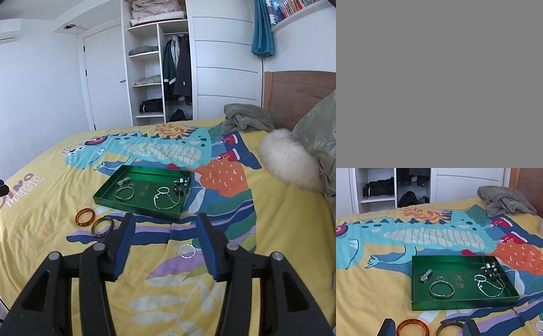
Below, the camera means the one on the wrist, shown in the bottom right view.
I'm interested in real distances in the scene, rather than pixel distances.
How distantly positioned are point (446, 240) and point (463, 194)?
106.3cm

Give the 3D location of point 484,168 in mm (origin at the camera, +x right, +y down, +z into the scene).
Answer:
(443, -827, 1566)

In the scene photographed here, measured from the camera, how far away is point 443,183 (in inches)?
62.41

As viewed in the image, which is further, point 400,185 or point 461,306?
point 400,185

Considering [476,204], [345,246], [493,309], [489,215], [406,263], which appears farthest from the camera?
[476,204]

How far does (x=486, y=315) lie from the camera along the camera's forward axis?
0.427 meters

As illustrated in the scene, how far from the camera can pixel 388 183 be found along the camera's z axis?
5.315 feet

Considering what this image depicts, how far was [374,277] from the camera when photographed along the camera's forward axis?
20.75 inches

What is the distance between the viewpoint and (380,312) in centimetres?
41.0

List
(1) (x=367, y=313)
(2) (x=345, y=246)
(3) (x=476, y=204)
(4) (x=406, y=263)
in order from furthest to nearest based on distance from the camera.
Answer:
(3) (x=476, y=204), (2) (x=345, y=246), (4) (x=406, y=263), (1) (x=367, y=313)

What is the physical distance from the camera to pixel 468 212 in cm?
116.0

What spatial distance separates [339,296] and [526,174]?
1.468 m

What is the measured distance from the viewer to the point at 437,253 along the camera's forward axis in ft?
2.195

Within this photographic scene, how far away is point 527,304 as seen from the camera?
1.491ft

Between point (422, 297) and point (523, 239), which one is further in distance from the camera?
point (523, 239)

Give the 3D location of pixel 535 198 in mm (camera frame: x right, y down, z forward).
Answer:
(714, -417, 1150)

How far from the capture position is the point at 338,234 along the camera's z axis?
2.677 ft

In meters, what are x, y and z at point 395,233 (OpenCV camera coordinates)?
(-0.205, -0.091, 0.822)

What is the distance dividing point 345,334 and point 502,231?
79.2 cm

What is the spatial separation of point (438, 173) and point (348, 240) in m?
1.107

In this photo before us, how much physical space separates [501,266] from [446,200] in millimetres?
1201

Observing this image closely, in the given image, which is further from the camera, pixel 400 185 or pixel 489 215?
pixel 400 185

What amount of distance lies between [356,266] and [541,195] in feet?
4.054
